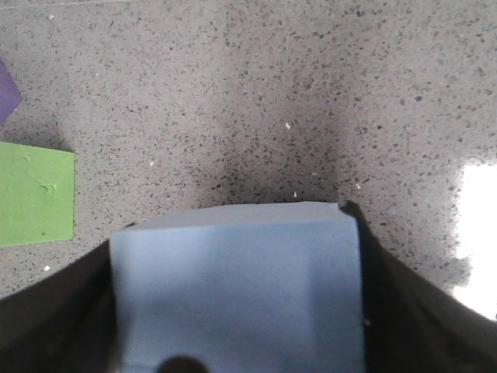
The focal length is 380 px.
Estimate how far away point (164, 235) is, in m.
0.089
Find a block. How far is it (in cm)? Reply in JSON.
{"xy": [36, 175], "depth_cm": 23.8}
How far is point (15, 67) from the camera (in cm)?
29.5
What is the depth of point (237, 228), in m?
0.088
